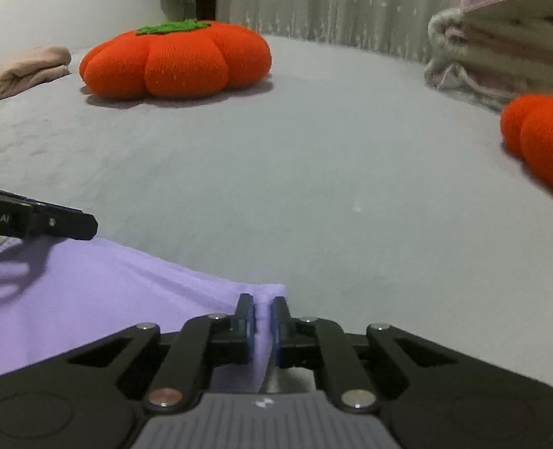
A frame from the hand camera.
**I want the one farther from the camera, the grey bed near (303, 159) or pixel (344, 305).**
The grey bed near (303, 159).

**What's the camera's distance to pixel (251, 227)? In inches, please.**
Approx. 9.5 in.

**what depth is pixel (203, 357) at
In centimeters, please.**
Approx. 7.3 cm.

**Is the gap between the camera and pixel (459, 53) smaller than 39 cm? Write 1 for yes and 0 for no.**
0

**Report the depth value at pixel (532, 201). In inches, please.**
Approx. 12.2 in.

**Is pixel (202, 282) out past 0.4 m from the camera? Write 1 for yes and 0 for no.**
0

